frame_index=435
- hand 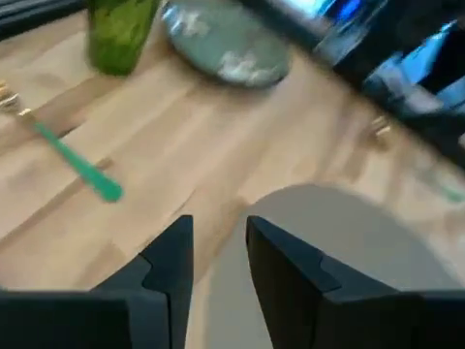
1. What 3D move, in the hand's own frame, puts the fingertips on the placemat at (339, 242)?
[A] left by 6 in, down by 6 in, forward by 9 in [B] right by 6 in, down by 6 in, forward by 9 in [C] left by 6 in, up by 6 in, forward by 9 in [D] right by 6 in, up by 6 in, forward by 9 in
[B] right by 6 in, down by 6 in, forward by 9 in
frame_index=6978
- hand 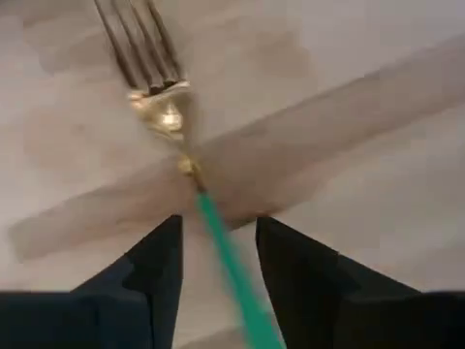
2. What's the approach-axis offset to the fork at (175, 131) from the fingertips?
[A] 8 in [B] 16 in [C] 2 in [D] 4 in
[C] 2 in
